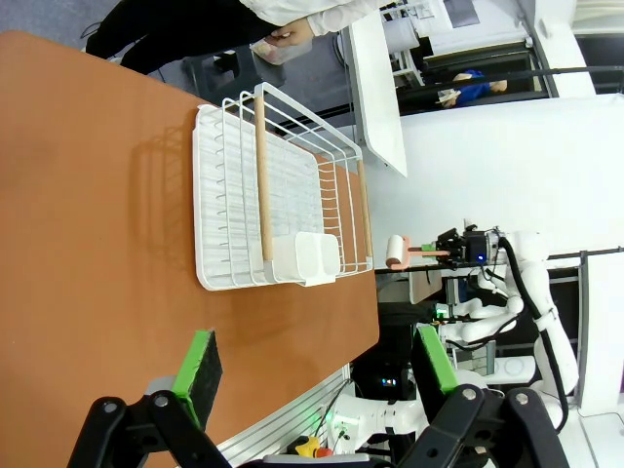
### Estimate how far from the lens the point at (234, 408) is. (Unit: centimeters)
Around 55.2 cm

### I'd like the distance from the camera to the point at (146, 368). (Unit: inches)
Around 16.5 in

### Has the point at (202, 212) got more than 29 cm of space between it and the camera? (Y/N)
Y

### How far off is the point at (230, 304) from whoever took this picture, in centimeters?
Around 58.7 cm

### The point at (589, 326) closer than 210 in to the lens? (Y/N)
Y

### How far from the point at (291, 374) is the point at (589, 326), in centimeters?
Around 302.0 cm

